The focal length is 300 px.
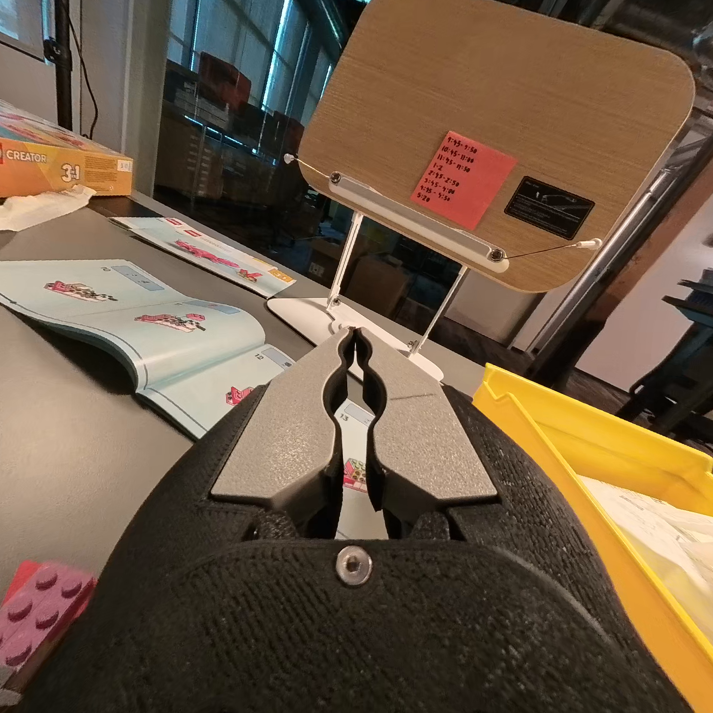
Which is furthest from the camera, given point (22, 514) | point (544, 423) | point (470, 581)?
point (544, 423)

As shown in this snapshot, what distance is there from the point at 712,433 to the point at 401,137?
2675 mm

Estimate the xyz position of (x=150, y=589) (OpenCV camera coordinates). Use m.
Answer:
(-0.035, 0.039, 0.051)

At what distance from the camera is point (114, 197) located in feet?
1.618

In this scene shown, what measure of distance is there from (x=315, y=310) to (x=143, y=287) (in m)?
0.201

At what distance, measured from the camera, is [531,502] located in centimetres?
6.3

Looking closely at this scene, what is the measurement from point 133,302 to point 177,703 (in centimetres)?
30.7

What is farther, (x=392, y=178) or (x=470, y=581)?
(x=392, y=178)

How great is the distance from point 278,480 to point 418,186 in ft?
1.125

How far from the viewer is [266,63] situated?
4070 mm

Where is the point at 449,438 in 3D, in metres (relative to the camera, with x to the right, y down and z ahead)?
(0.024, 0.021, 0.078)

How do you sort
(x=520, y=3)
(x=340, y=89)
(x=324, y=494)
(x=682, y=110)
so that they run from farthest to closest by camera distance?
(x=520, y=3) > (x=340, y=89) > (x=682, y=110) > (x=324, y=494)

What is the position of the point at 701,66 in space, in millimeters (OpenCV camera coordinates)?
(2422, -2035, 2110)

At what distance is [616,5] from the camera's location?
1957 millimetres

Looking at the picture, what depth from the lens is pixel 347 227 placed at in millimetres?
4437

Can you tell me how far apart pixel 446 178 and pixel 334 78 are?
0.594 ft

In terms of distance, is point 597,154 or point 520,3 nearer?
point 597,154

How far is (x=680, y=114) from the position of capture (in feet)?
0.872

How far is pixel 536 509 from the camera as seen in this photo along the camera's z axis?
6.2 centimetres

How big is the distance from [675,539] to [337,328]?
33.3cm

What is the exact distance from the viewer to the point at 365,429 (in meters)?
0.255

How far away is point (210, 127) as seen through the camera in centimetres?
311.4

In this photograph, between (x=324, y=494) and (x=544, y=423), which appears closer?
(x=324, y=494)
